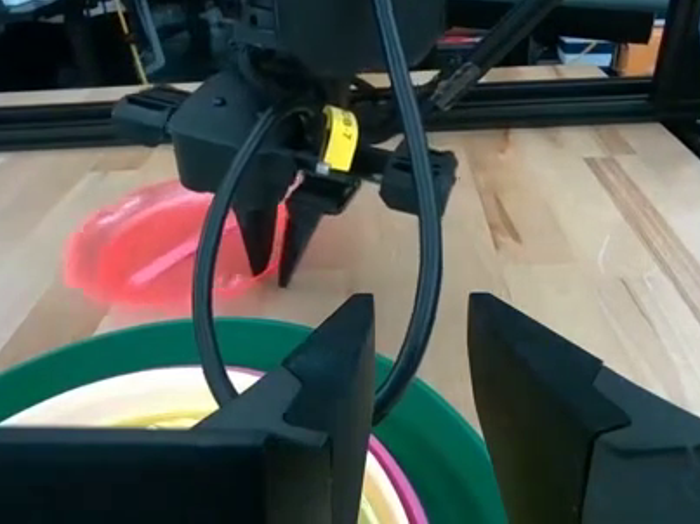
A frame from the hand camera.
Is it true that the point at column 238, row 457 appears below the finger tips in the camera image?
yes

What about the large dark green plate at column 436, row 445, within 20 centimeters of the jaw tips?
yes

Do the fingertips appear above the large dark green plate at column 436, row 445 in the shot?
yes

